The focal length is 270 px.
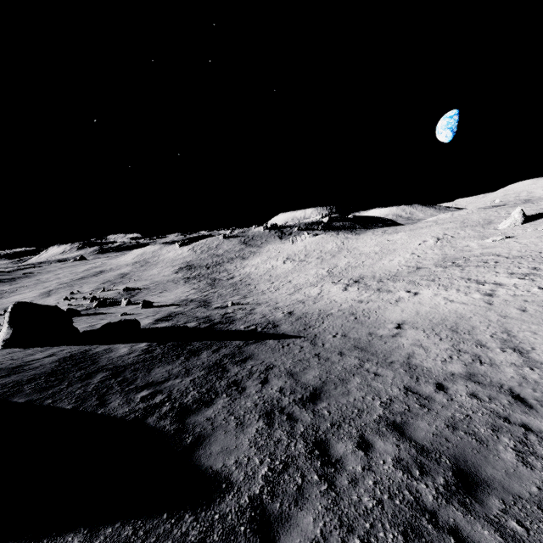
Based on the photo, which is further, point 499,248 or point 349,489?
point 499,248

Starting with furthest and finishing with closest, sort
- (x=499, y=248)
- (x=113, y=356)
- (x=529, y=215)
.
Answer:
(x=529, y=215), (x=499, y=248), (x=113, y=356)

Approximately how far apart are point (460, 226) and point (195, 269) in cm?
6216

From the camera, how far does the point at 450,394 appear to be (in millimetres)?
8359

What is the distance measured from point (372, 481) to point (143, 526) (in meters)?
4.20

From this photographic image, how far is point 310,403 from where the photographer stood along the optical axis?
27.0 feet

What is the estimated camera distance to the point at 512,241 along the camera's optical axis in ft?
96.6

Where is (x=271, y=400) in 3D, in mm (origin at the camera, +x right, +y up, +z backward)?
(13, -4009, -8469)

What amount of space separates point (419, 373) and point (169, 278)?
63868mm

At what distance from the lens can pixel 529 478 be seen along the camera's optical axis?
17.4ft

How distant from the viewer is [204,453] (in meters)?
6.23

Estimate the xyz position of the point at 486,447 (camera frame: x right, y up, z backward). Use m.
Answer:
(4.89, -4.00, -6.17)

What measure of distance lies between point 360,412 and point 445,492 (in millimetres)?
2725

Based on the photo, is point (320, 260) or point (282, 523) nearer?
point (282, 523)

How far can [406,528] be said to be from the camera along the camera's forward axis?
14.5 feet

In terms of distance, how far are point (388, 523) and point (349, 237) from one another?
215 ft

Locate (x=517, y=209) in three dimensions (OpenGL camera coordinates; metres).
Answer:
(31.60, 8.00, -34.81)

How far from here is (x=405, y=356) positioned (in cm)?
1138

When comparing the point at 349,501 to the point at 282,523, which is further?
the point at 349,501

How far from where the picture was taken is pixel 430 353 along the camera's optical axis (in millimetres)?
11414

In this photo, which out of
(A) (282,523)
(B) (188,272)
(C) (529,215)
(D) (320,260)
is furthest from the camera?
(B) (188,272)

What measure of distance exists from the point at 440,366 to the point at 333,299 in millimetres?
14712

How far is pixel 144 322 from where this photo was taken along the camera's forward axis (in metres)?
21.3
